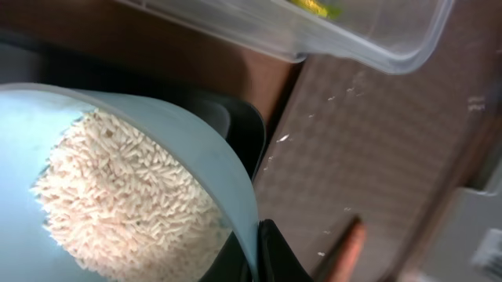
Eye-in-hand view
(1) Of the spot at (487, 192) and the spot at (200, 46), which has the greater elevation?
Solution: The spot at (487, 192).
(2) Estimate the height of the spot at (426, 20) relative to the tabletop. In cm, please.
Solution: Around 10.4 cm.
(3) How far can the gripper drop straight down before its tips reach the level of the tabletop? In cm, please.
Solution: Around 11.1 cm.
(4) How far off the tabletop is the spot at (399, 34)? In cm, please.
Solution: Around 9.6 cm.
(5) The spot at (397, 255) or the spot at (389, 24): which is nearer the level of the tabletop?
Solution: The spot at (397, 255).
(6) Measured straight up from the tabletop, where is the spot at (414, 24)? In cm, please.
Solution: Around 10.0 cm.
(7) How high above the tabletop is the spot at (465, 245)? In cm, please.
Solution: Around 4.1 cm.
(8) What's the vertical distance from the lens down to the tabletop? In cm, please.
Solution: Around 18.4 cm.
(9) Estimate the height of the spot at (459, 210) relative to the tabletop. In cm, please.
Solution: Around 1.7 cm.
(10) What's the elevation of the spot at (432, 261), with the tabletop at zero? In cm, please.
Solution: Around 1.6 cm.
